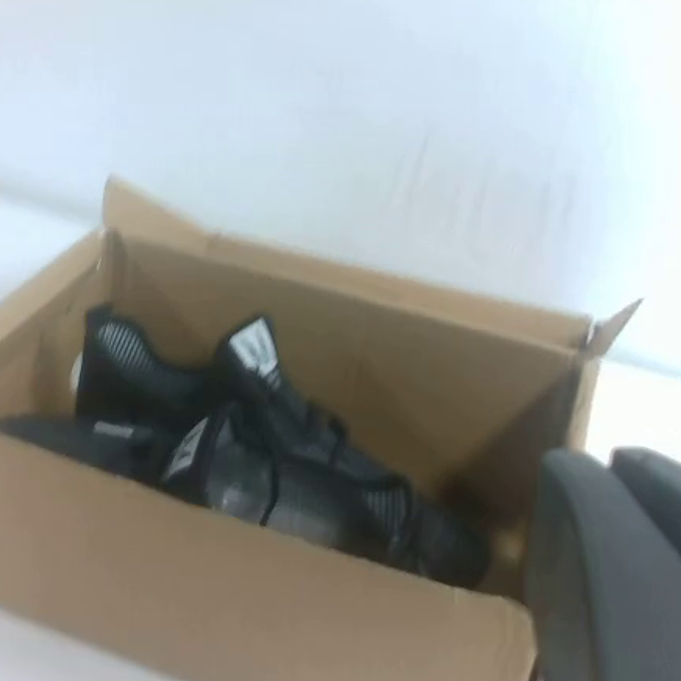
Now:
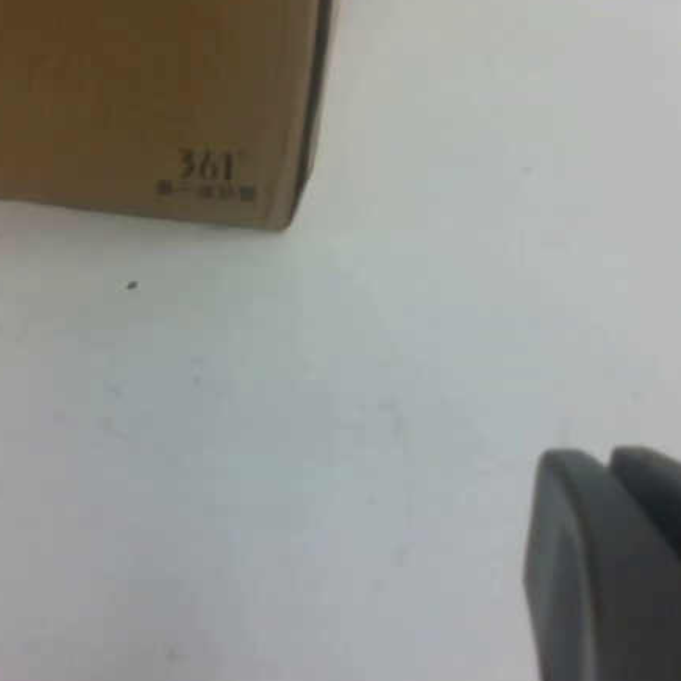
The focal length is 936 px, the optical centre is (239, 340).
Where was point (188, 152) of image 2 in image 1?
out of view
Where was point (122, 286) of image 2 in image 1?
out of view
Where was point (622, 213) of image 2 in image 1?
out of view
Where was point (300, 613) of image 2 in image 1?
out of view
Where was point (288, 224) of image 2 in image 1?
out of view
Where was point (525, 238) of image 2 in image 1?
out of view
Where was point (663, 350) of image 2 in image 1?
out of view
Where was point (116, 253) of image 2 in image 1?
out of view
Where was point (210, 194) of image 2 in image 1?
out of view
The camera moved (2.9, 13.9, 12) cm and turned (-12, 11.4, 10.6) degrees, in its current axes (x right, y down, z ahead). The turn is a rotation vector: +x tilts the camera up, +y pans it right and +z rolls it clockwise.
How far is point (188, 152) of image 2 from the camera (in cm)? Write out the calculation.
In image 1: out of view, so can't triangulate
Estimated depth ≈ 34.3 cm
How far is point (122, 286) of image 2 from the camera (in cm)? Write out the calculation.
In image 1: out of view, so can't triangulate
Estimated depth ≈ 32.5 cm
